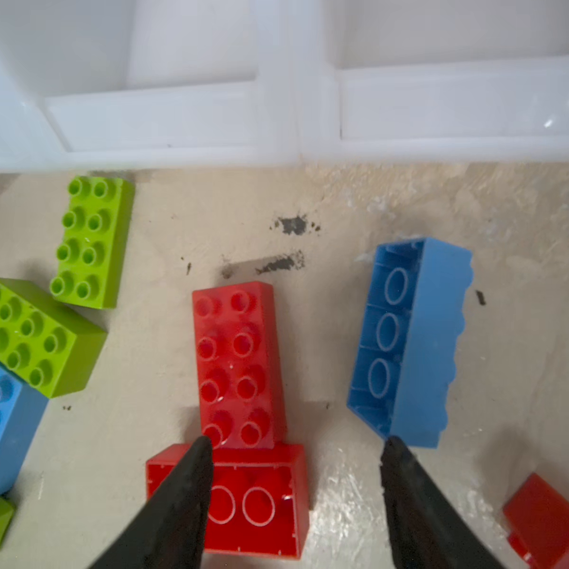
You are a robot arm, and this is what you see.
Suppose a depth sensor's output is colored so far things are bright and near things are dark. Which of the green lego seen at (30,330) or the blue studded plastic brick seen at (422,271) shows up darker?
The blue studded plastic brick
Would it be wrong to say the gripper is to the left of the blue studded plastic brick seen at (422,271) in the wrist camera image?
No
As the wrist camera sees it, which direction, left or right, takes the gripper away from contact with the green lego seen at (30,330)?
Right
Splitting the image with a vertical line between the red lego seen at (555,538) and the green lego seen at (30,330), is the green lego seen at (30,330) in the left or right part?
Left
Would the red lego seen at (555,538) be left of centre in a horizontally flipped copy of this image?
Yes
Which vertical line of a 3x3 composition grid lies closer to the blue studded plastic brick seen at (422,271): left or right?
Right
